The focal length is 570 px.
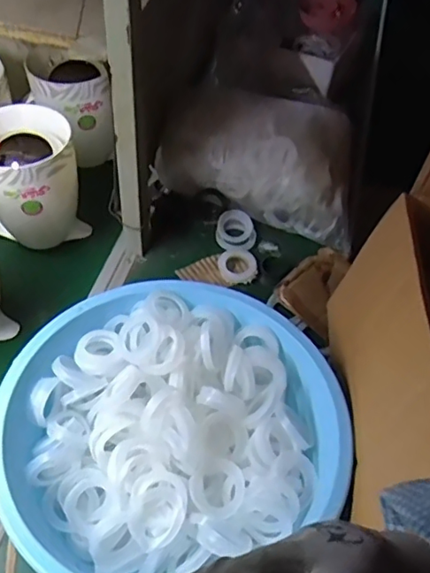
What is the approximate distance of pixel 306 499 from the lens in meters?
0.593

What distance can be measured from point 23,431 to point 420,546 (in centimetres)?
44.1

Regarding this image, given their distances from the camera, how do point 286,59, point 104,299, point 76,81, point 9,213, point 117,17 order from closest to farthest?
point 117,17, point 104,299, point 9,213, point 76,81, point 286,59

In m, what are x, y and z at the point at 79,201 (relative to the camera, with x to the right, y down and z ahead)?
(-0.225, -0.141, 0.944)

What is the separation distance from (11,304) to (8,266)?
6.6cm

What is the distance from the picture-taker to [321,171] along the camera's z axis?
0.933m

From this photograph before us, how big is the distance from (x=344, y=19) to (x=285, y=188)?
495mm

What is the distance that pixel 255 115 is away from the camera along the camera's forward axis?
94.0 cm

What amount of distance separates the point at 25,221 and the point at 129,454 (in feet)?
1.372

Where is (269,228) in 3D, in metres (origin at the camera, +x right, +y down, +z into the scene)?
(0.094, -0.099, 0.987)

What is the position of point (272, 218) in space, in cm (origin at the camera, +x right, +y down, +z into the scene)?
(9.9, -11.5, 97.9)

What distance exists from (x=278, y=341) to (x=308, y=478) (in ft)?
0.532

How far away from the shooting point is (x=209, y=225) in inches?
38.44

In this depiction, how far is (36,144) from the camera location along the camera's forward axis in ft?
2.794

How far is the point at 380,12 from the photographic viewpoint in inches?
61.16

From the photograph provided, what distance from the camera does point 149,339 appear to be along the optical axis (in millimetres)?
658

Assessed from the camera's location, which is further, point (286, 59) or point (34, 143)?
point (286, 59)

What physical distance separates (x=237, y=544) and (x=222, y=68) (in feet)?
3.313

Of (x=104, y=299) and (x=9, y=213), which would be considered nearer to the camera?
(x=104, y=299)

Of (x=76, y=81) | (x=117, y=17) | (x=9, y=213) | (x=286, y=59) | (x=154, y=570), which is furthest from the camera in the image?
(x=286, y=59)

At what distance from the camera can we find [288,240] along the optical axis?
0.980 meters

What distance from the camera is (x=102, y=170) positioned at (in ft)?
2.987

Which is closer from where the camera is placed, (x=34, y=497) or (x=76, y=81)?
(x=34, y=497)
